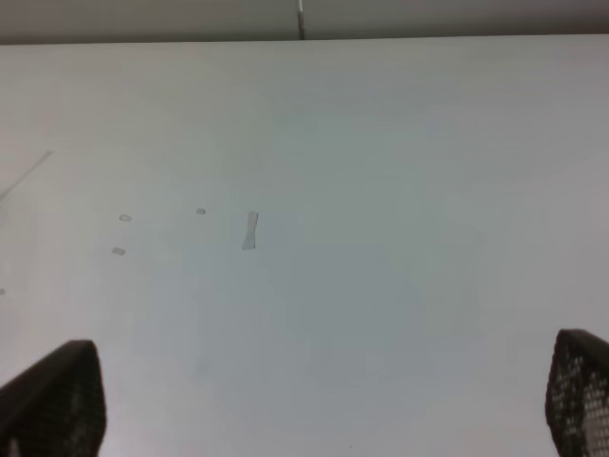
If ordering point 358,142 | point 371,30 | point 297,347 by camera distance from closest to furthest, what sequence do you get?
point 297,347 < point 358,142 < point 371,30

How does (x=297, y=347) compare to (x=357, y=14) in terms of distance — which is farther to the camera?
(x=357, y=14)

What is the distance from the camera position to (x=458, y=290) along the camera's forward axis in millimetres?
407

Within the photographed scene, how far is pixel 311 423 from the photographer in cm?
35.3

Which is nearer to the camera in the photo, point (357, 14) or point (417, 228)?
point (417, 228)

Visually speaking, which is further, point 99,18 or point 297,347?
point 99,18

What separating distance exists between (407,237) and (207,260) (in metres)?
0.15

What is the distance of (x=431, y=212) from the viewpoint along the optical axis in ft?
1.49

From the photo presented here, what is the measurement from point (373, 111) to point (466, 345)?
0.24 m

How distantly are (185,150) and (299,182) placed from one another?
11.1cm

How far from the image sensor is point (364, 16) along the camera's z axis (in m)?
0.60

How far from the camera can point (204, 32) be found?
2.062 ft

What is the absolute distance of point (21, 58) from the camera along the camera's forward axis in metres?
0.62

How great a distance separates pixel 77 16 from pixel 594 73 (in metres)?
0.53

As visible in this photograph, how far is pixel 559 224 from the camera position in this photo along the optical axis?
0.44m

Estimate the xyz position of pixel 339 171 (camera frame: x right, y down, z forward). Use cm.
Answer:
(2.7, -4.8, 48.8)

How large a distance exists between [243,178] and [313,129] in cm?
8.4

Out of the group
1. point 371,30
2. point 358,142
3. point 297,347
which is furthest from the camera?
point 371,30

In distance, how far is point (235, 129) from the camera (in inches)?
20.83

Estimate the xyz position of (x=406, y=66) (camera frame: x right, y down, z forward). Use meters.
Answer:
(0.099, -0.160, 0.575)

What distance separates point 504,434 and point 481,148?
0.25 meters

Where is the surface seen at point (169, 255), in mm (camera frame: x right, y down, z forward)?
(-104, 21, 441)

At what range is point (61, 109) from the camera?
56.2 cm
